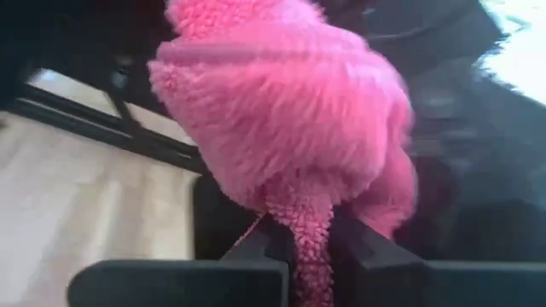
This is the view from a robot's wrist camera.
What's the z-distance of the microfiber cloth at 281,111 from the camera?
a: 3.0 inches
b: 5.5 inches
a: 3.0 inches
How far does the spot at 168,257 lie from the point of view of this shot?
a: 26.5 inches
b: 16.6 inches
b: 16.6 inches
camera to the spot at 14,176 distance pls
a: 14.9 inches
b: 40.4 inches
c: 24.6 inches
a: 14.9 inches
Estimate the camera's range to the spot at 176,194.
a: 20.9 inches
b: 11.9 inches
a: 20.9 inches
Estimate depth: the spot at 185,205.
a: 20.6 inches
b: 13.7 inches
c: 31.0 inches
a: 20.6 inches
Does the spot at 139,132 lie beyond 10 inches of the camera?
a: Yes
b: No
a: Yes
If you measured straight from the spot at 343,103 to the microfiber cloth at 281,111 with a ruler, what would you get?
0.7 inches
